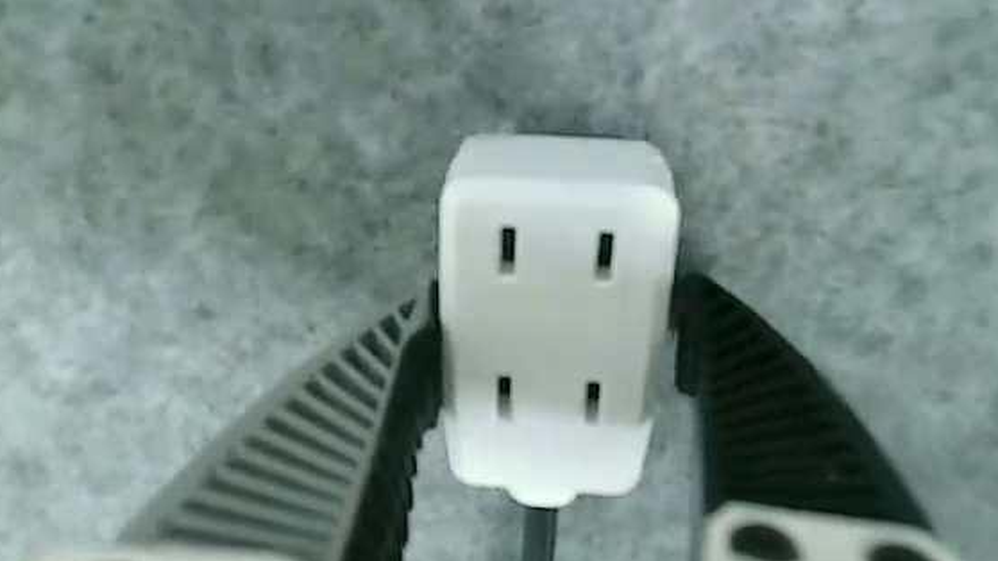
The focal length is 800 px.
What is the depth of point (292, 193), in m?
0.122
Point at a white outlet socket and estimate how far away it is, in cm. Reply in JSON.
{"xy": [558, 213], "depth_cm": 10.0}
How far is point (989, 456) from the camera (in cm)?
13.2
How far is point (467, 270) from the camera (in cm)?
10.5
